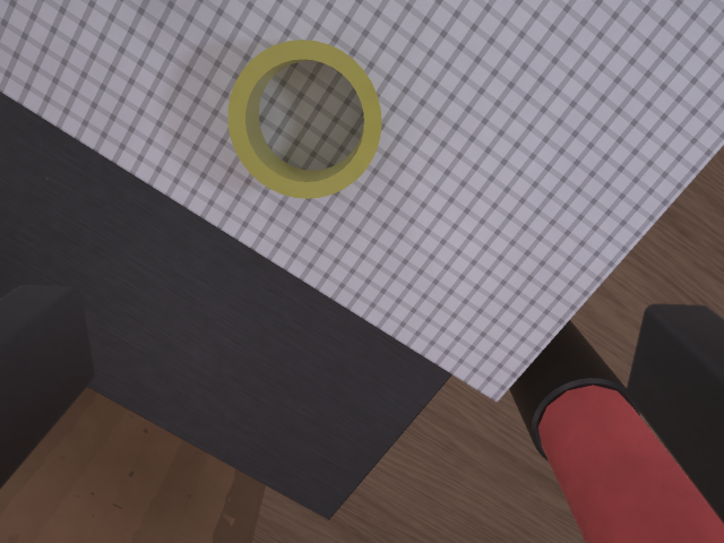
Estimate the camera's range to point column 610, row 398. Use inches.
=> 17.3in.
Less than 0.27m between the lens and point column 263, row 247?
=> No.
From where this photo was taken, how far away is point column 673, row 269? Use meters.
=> 1.251m.
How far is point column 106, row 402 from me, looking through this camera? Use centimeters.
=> 78.2cm.
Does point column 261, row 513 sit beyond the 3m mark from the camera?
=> No.
